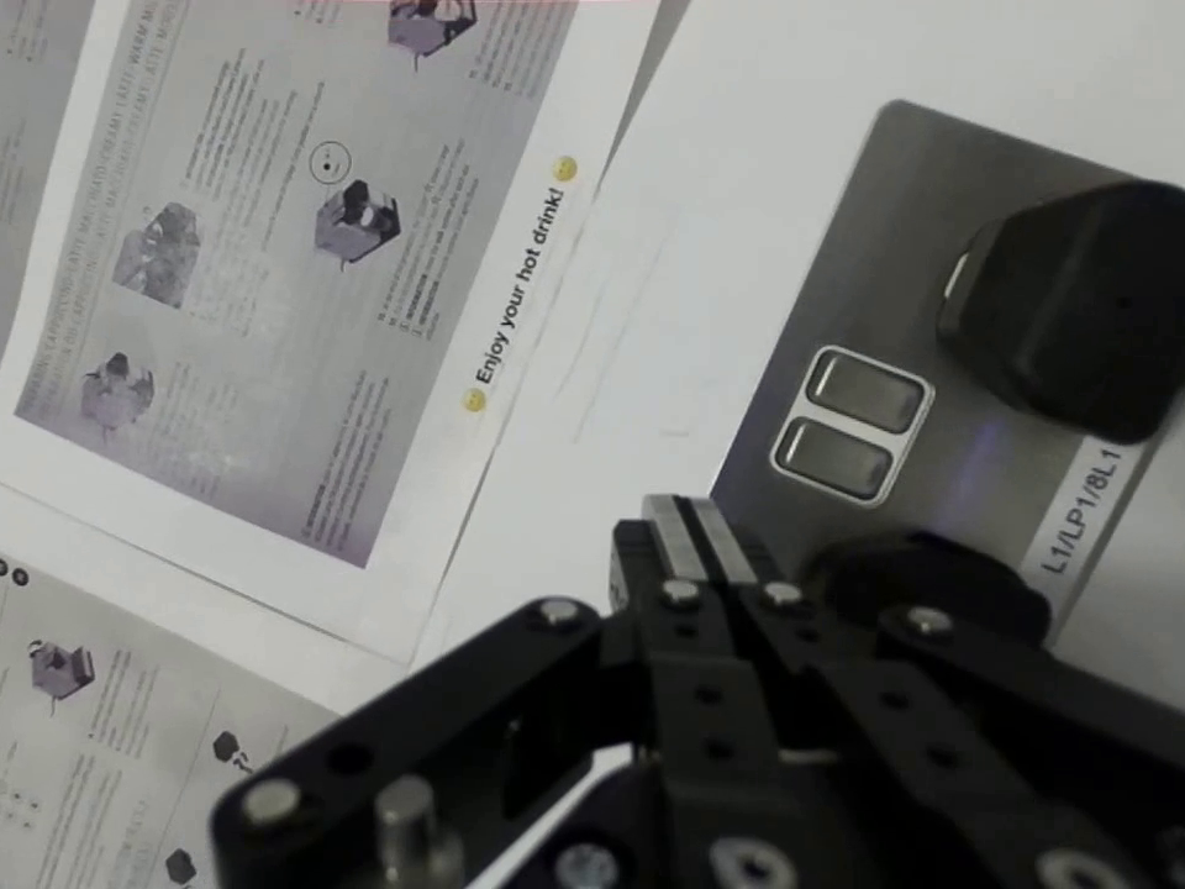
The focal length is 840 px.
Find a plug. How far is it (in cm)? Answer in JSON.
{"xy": [1101, 308], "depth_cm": 17.0}
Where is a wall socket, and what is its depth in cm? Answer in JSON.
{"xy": [981, 451], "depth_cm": 20.2}
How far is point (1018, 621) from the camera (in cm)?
18.4
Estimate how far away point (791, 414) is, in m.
0.21
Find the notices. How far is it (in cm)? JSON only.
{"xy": [305, 308], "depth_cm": 22.9}
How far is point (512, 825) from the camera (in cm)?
10.9
